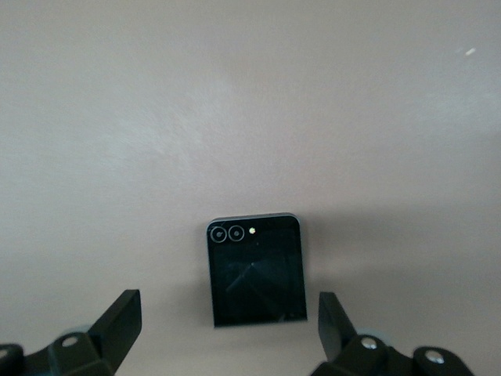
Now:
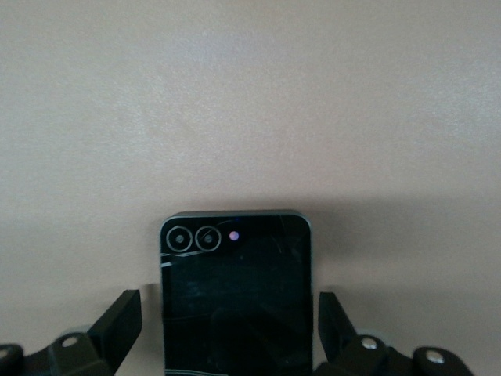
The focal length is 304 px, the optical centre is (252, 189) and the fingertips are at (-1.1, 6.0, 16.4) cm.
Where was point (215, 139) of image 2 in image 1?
[236, 169]
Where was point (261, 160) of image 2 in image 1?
[268, 181]
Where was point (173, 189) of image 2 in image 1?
[211, 204]
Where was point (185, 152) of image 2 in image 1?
[217, 179]
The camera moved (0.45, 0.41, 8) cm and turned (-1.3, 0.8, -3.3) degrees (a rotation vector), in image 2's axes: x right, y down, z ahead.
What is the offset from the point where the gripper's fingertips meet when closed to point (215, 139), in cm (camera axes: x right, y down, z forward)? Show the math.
Same point in image 1: (236, 169)
Lens distortion: small
Corrected for the turn = (236, 169) rotated by (1.3, -0.8, 3.3) degrees = (233, 161)
Disparity in y = 161 - 139 = 22 px
Pixels from centre = 161 - 189 = -28 px
Depth = (focal length * move down - pixels from centre * move ahead) / disparity = (304 * 0.41 - (-28) * 8) / 22 = (124.64 - (-224)) / 22 = 348.64 / 22 = 15.8 cm
Right of the camera = (x - centre x) * depth / focal length = (215 - 252) * 15.8 / 304 = -1.9 cm
Down from the camera = (y - centre y) * depth / focal length = (139 - 189) * 15.8 / 304 = -2.6 cm
Offset = (right, down, depth) - fingertips = (-1.9, -2.6, 15.8) - (-1.1, 6.0, 16.4) = (-0.8, -8.6, -0.6) cm
Between the fingers? no
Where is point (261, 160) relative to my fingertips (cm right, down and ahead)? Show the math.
Same point in image 1: (268, 181)
Lens distortion: small
Corrected for the turn = (268, 181) rotated by (1.3, -0.8, 3.3) degrees = (264, 175)
Disparity in y = 175 - 160 = 15 px
Pixels from centre = 175 - 189 = -14 px
Depth = (focal length * move down - pixels from centre * move ahead) / disparity = (304 * 0.41 - (-14) * 8) / 15 = (124.64 - (-112)) / 15 = 236.64 / 15 = 15.8 cm
Right of the camera = (x - centre x) * depth / focal length = (261 - 252) * 15.8 / 304 = 0.5 cm
Down from the camera = (y - centre y) * depth / focal length = (160 - 189) * 15.8 / 304 = -1.5 cm
Offset = (right, down, depth) - fingertips = (0.5, -1.5, 15.8) - (-1.1, 6.0, 16.4) = (1.6, -7.5, -0.6) cm
Between the fingers? no
